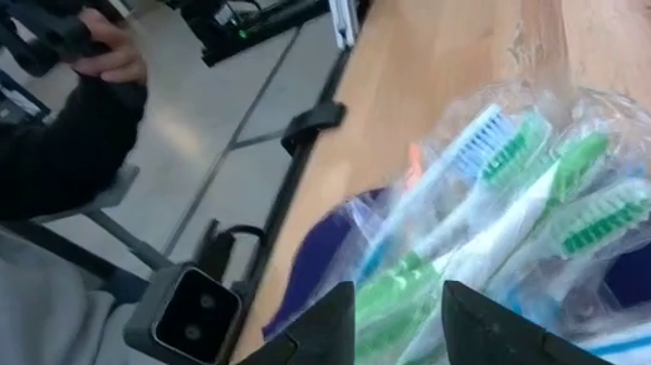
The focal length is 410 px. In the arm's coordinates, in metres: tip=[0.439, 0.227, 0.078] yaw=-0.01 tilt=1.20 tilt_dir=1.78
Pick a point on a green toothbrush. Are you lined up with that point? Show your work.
Green toothbrush: pixel (386, 307)
Where the gripper would land if lowered vertically: (439, 346)
Error right in the image ≈ -0.012 m
Error up in the image ≈ 0.013 m
Image right, in the arm's axes = (cos(yaw), sin(yaw)) = (cos(-0.01), sin(-0.01)) = (1.000, -0.010)
Image up, in the arm's axes = (-sin(yaw), cos(yaw)) = (0.010, 1.000)
Move = error right × image right + error up × image up = -0.012 × (1.000, -0.010) + 0.013 × (0.010, 1.000) = (-0.012, 0.013) m
Target = tip + move = (0.439, 0.227) + (-0.012, 0.013) = (0.427, 0.240) m
Length of the move = √((-0.012)² + 0.013²) = 0.018 m
Lined up (within 0.02 m)? 0.018 < 0.02, so yes
